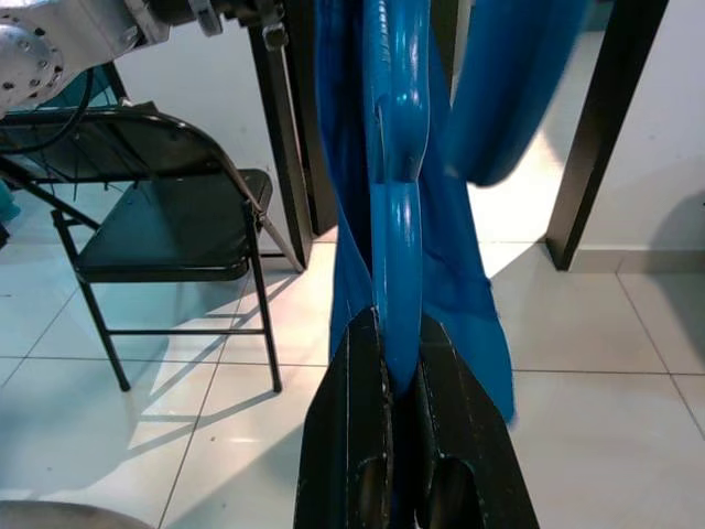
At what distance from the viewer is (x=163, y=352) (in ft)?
3.878

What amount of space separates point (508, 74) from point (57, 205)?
1.041 m

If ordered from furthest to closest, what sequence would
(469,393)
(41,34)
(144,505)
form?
(144,505) > (41,34) > (469,393)

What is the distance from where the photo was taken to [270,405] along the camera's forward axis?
1.037 meters

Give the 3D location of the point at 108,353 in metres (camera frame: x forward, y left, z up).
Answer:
(1.050, 0.577, -0.228)

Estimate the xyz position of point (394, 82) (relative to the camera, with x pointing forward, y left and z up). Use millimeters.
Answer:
(87, -8, 34)

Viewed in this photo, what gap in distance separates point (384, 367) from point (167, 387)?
1159 mm

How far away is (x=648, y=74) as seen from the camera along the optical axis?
3.045 ft

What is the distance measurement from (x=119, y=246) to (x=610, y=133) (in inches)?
43.54

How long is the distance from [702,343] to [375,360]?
50.82 inches

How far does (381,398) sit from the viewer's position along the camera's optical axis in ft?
0.224

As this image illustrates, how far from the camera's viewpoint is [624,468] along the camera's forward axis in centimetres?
87.9

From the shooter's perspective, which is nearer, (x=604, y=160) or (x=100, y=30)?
(x=100, y=30)

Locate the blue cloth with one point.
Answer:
(468, 276)

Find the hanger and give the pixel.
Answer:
(397,164)

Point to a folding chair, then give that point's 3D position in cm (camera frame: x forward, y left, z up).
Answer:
[166,220], at (93.6, 39.0, 7.6)

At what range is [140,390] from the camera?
43.19 inches

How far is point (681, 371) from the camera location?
1.006 metres

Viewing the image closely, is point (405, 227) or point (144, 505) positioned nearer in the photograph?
point (405, 227)

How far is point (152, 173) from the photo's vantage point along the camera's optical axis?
0.801 meters
